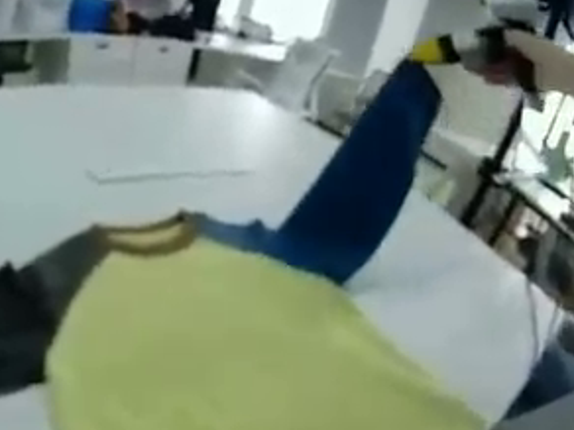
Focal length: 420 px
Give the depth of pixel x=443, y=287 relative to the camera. It's roughly 62.2 centimeters from the lens.
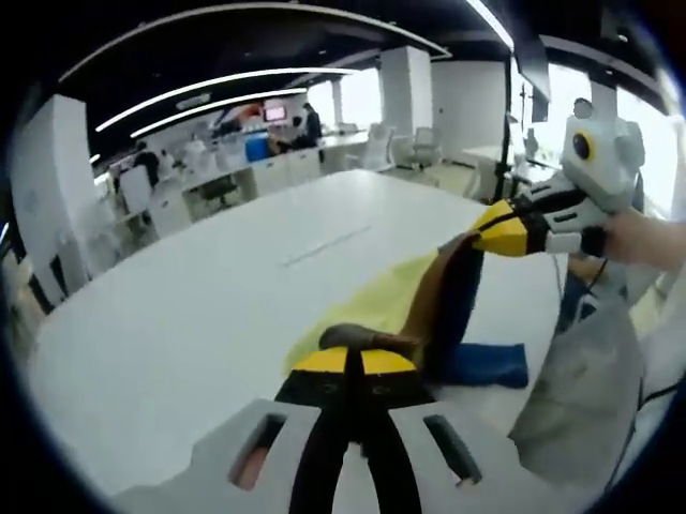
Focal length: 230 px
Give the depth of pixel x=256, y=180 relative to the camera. It's roughly 213.7 centimeters from the lens.
